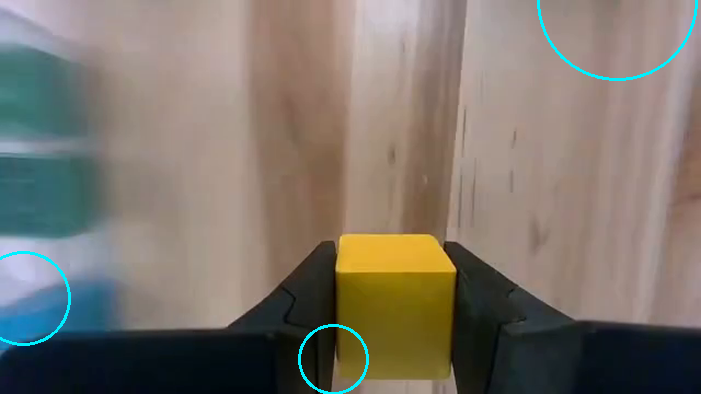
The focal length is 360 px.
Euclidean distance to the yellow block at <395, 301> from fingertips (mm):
30
